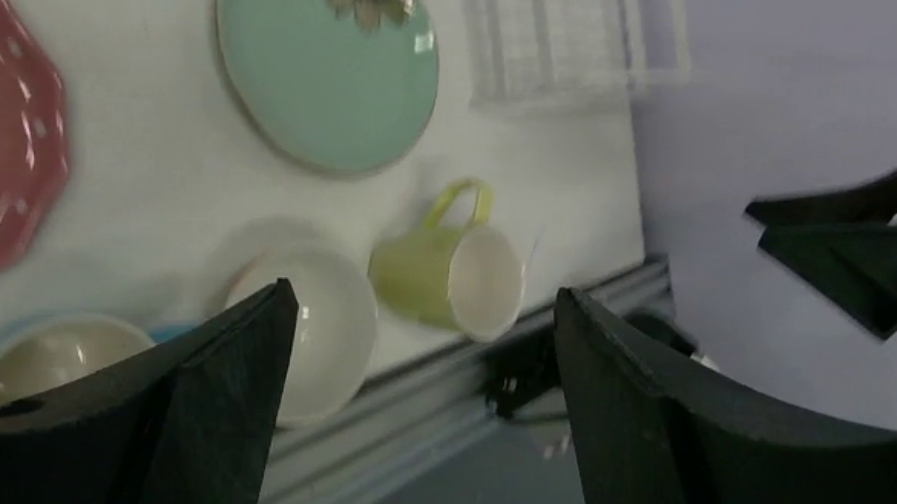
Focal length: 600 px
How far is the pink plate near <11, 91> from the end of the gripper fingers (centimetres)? 31.3 centimetres
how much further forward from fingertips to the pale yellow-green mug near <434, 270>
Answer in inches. 6.6 inches
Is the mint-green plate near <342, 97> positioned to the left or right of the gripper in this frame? left
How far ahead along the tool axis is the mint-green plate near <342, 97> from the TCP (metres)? 0.316 metres
